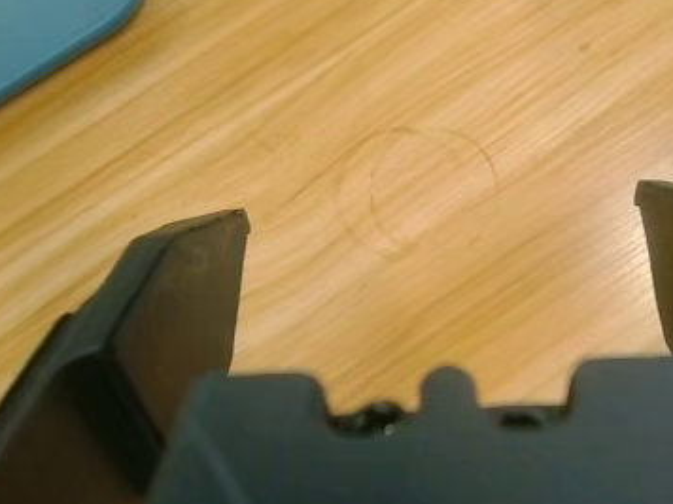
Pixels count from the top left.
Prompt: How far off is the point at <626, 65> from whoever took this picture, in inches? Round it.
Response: 9

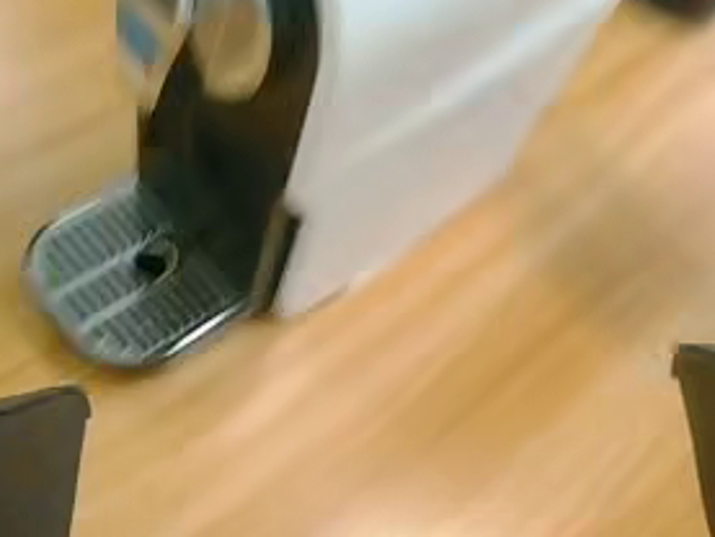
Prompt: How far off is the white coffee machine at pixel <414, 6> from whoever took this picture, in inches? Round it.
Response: 11

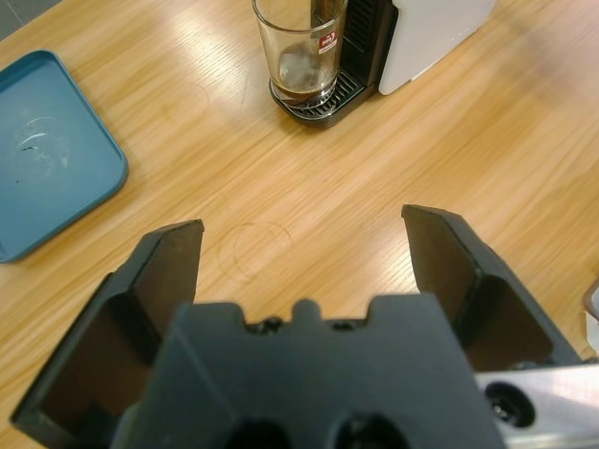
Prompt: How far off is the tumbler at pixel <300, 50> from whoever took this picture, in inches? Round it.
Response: 9

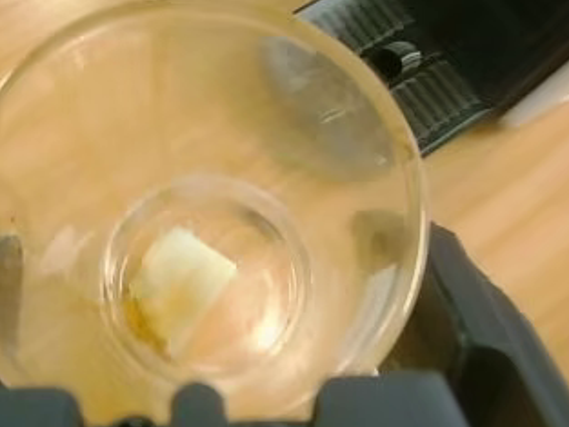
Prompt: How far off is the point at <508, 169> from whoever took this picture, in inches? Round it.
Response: 11

